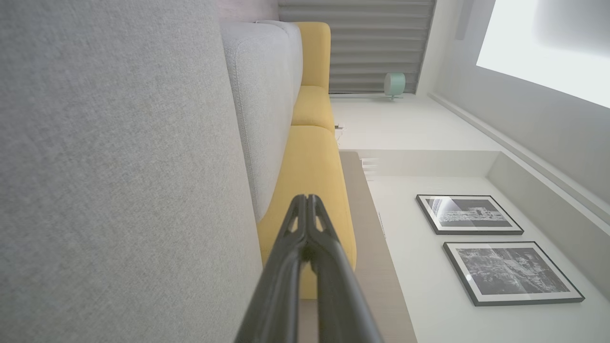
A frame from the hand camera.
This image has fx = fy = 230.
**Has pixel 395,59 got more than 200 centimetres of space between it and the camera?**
Yes

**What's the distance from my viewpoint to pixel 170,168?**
19.9 centimetres

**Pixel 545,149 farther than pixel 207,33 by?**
155.8 centimetres

